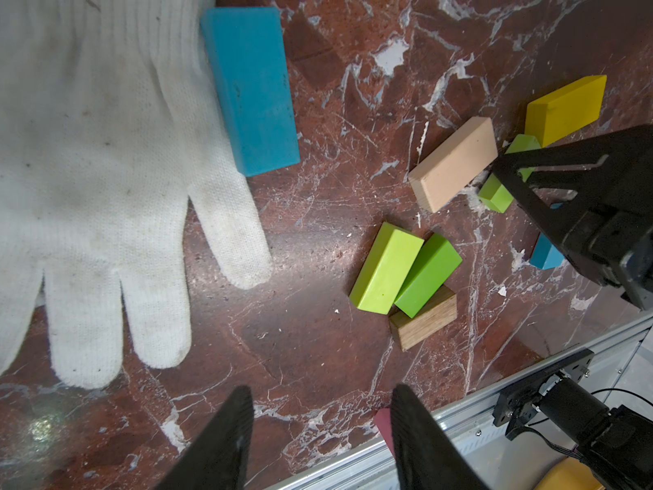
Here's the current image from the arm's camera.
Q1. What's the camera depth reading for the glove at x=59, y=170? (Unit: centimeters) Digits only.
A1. 11.0

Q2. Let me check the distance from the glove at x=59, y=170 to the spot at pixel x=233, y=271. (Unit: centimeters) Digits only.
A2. 8.5

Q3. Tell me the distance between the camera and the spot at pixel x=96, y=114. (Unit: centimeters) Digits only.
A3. 10.8

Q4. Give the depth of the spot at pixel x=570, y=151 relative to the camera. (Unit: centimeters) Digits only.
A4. 16.4

